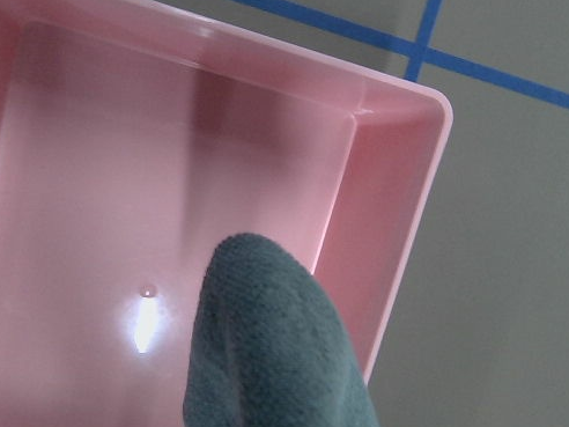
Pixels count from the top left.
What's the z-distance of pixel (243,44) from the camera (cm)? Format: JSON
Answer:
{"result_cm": 27.1}
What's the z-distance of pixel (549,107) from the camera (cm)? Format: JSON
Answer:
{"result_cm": 42.1}
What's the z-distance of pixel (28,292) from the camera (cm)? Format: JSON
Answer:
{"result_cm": 34.5}
